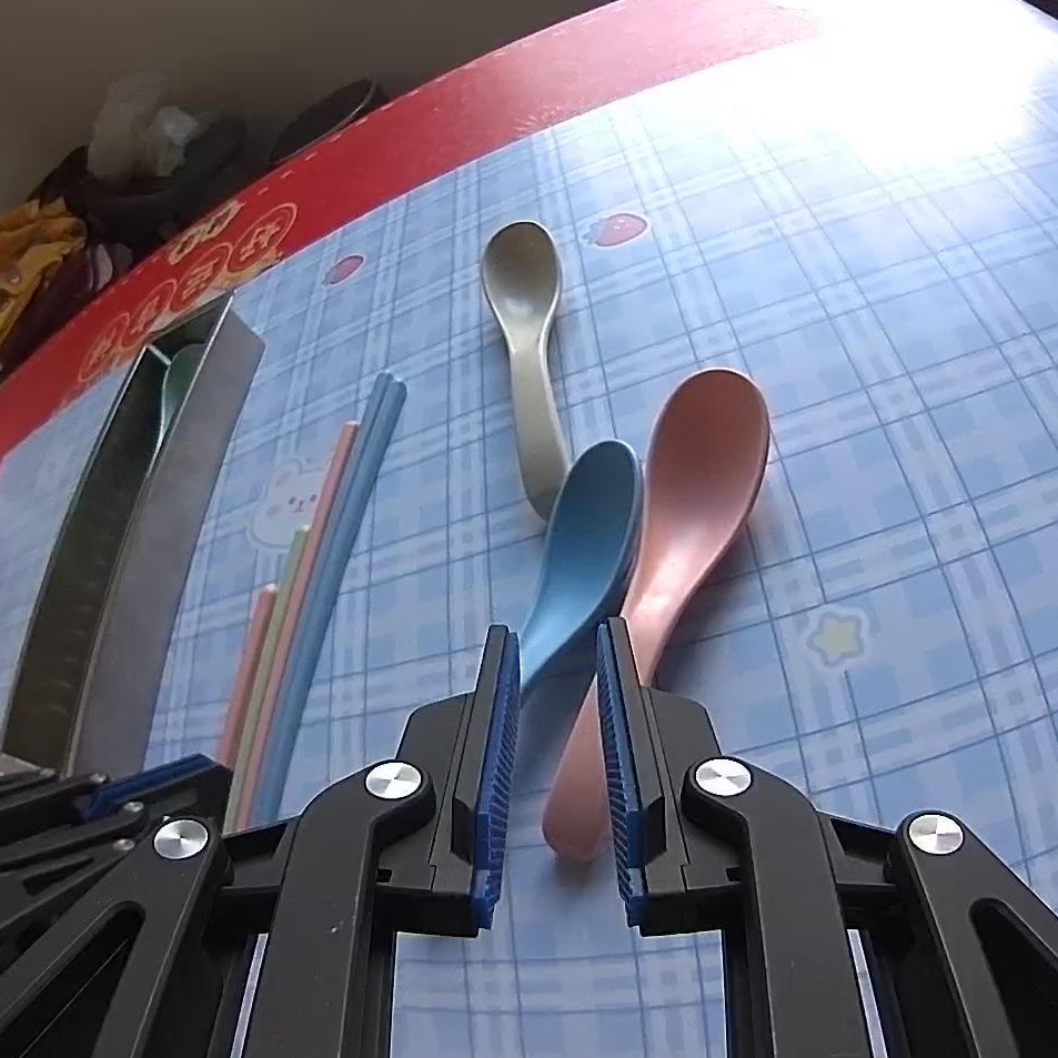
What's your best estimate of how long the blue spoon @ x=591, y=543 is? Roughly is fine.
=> 6 cm
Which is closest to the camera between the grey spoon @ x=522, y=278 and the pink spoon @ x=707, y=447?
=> The pink spoon
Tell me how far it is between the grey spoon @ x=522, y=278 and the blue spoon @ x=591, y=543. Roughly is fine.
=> 14 cm
